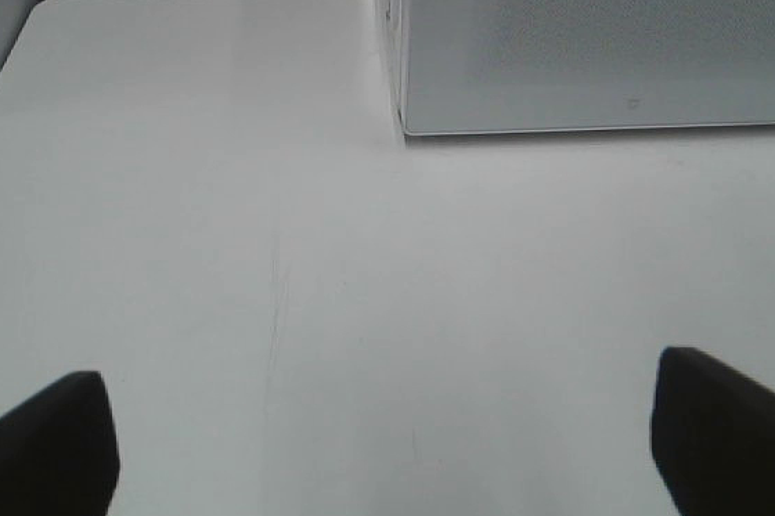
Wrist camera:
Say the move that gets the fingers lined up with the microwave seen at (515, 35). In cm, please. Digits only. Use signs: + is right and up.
(9.1, 3.8)

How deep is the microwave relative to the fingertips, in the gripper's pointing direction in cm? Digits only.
37.6

